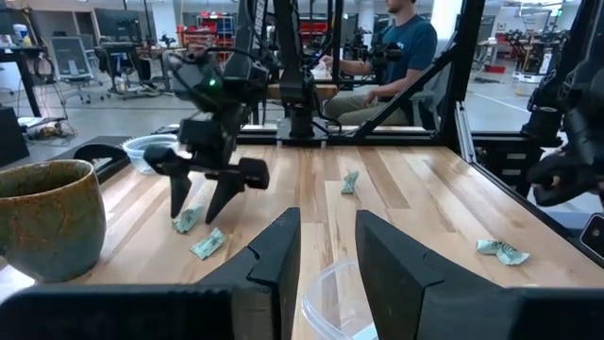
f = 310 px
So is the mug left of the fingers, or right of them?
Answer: left
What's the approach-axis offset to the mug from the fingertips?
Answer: 6.2 inches
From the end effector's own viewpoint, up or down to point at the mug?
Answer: down
